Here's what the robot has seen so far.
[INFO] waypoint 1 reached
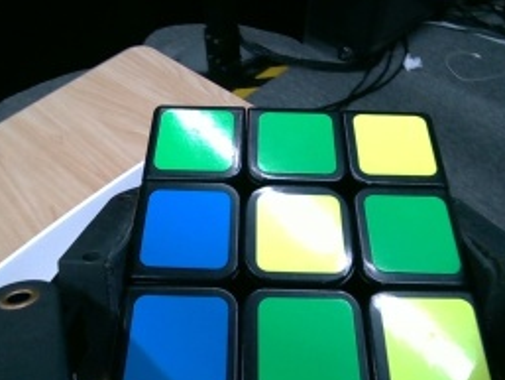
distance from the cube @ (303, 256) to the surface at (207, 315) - 20 millimetres
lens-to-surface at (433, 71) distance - 1552 millimetres
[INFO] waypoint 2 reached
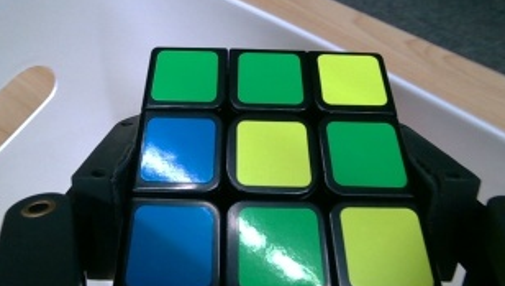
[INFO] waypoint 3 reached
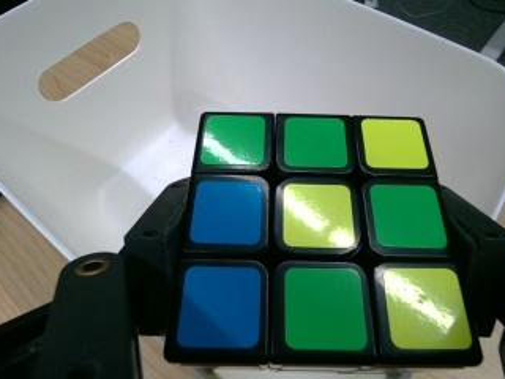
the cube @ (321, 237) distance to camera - 76 millimetres
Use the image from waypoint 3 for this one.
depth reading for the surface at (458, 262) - 72 millimetres
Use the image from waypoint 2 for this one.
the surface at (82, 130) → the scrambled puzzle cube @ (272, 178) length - 172 millimetres
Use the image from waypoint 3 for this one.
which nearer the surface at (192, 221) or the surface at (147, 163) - the surface at (192, 221)
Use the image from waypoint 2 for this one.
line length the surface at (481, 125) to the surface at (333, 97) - 46 millimetres
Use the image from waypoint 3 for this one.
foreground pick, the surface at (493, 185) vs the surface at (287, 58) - the surface at (493, 185)
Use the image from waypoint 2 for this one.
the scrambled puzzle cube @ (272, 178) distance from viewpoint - 78 millimetres
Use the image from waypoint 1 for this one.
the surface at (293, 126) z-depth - 95 millimetres
